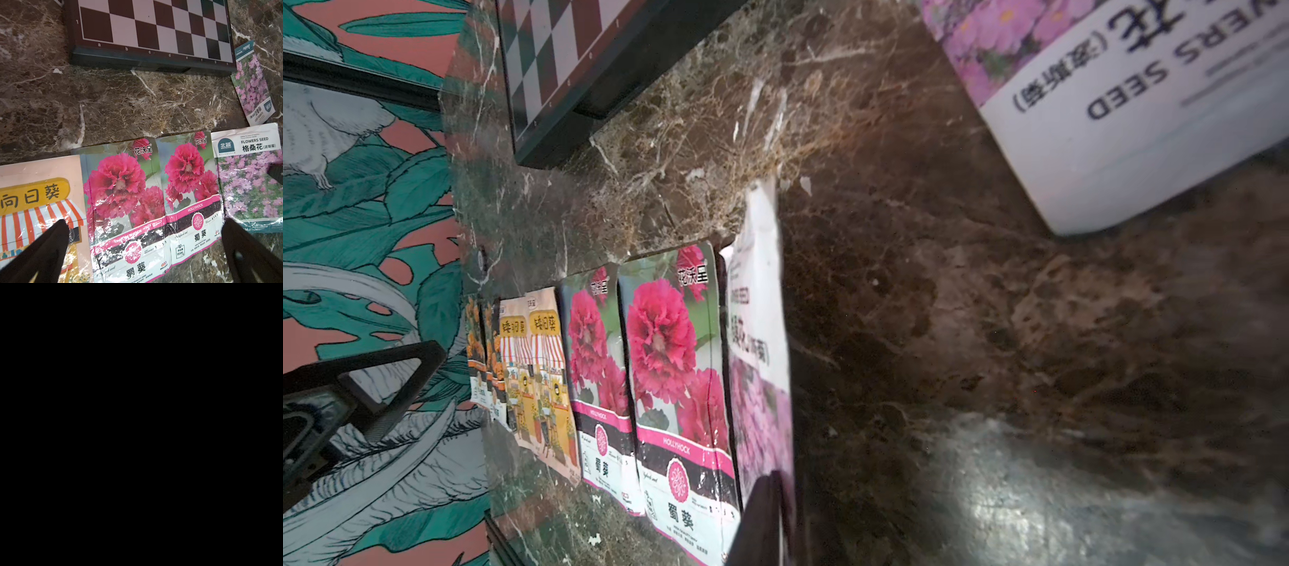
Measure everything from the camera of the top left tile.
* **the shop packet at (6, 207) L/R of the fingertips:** left
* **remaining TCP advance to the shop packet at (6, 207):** 40 mm
